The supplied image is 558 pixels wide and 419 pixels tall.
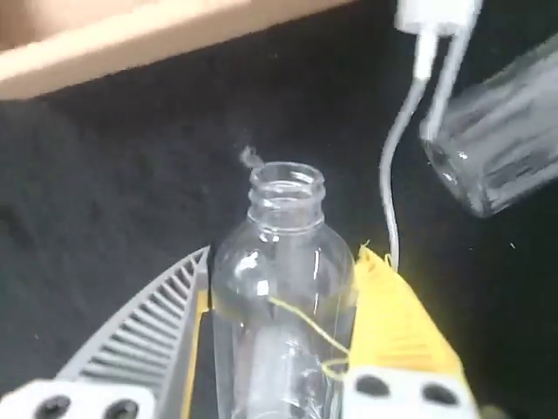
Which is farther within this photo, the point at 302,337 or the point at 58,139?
the point at 58,139

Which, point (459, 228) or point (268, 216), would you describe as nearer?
point (268, 216)

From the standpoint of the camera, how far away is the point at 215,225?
0.681 feet

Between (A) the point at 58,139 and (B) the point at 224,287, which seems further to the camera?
(A) the point at 58,139

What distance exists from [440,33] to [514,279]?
0.127m

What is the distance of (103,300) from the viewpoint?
0.228 meters

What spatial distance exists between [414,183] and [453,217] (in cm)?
2.7

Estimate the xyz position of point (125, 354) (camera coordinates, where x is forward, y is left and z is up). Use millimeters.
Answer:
(87, 34, -32)

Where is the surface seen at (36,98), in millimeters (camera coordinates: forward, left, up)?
(212, 130, 60)

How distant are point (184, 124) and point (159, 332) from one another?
12.8 cm

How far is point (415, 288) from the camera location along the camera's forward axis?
21.0cm

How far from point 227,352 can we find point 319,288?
3.7 centimetres

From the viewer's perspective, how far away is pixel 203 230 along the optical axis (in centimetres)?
20.9

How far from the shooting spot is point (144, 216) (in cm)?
21.4

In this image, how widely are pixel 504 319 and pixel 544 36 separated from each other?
13.7cm

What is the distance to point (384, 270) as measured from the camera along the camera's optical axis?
124 mm

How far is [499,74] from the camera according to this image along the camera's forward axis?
166mm

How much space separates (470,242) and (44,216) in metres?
0.230

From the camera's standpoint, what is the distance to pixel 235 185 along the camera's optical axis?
0.664 ft

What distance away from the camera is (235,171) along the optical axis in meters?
0.201

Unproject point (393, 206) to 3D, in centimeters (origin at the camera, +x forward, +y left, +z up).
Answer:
(19.9, -5.7, 0.2)
